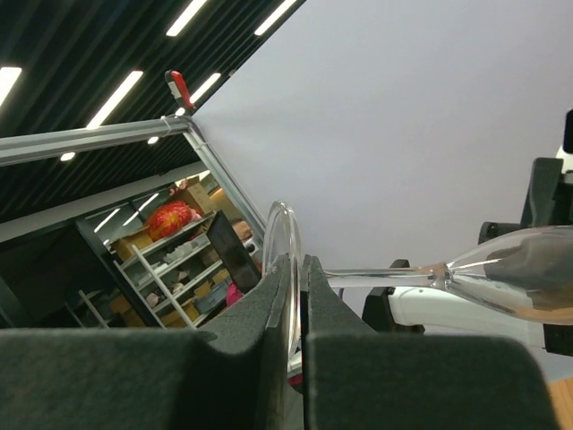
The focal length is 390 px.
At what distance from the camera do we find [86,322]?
4402 millimetres

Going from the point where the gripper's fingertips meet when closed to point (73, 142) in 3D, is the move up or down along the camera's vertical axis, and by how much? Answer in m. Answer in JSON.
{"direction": "up", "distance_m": 0.141}

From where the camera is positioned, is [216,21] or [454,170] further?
[216,21]

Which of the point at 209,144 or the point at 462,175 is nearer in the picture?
the point at 462,175

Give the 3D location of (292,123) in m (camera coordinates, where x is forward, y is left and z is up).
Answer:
(0.869, -0.015, 0.207)

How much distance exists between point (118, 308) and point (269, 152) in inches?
159.34

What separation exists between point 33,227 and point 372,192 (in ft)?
12.97

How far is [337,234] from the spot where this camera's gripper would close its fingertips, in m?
0.77

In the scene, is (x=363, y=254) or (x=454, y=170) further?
(x=363, y=254)

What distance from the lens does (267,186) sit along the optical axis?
0.95m

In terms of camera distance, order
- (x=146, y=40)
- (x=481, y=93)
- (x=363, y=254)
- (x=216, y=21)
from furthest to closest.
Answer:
(x=216, y=21), (x=146, y=40), (x=363, y=254), (x=481, y=93)

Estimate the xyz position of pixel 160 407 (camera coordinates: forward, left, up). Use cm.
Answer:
(3.1, 1.0, -1.5)

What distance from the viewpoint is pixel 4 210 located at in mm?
3454

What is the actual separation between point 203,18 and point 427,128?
2.50 m

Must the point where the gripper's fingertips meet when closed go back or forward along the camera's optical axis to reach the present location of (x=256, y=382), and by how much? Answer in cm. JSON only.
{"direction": "back", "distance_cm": 9.6}

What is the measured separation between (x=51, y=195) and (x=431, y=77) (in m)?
3.98

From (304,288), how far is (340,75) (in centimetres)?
76.1

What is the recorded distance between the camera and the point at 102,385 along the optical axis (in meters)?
0.03

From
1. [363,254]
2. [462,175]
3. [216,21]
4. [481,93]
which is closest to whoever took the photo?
[481,93]

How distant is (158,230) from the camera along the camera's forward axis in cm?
442.4

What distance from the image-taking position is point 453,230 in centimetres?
79.3

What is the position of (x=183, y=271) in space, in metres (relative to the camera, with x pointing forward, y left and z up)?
(4.509, 1.163, -0.651)

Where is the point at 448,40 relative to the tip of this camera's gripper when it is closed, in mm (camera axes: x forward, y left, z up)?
(541, -298, 343)

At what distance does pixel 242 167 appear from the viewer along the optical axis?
0.96 m

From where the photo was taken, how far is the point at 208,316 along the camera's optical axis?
4.30 meters

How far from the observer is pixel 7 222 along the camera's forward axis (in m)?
3.69

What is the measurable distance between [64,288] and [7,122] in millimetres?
2474
